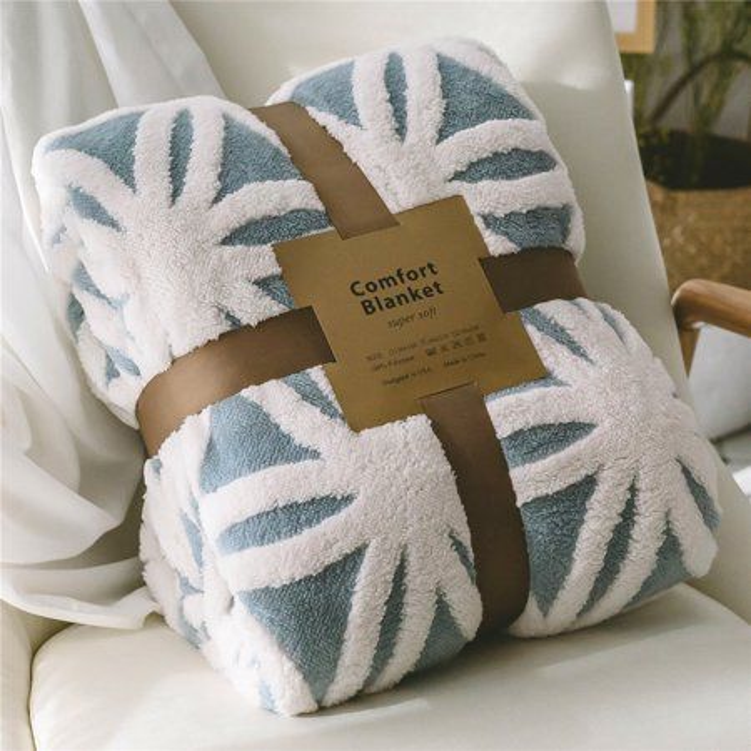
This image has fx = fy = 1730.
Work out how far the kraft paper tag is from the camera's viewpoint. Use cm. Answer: 104
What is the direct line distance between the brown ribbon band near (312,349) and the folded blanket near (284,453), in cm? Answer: 7
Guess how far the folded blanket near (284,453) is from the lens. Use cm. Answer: 98
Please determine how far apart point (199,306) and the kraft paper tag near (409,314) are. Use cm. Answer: 13
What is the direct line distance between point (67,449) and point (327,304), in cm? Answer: 21
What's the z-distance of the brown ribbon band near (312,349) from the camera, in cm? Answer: 102
